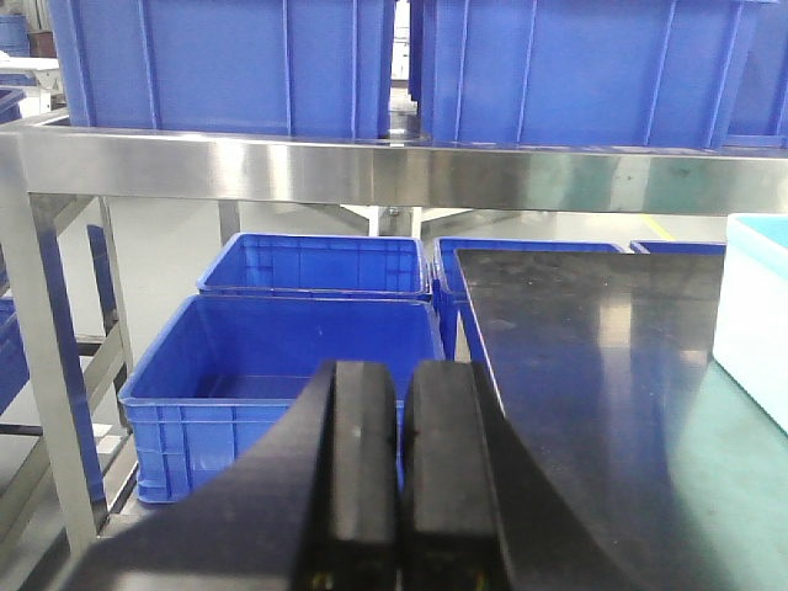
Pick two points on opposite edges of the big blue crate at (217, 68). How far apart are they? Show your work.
Physical span ≈ 32.6 cm
Endpoints: (62, 68), (389, 68)
Span in pixels = 389 − 62 = 327 px
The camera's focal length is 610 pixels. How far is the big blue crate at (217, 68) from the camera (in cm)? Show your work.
Depth = focal length × physical span ÷ span in pixels = 610 × 32.6 ÷ 327 = 60.8 cm
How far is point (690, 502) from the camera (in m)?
0.306
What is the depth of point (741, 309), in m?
0.386
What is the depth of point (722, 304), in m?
0.410
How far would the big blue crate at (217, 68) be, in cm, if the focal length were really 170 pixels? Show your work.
Depth = focal length × physical span ÷ span in pixels = 170 × 32.6 ÷ 327 = 16.9 cm
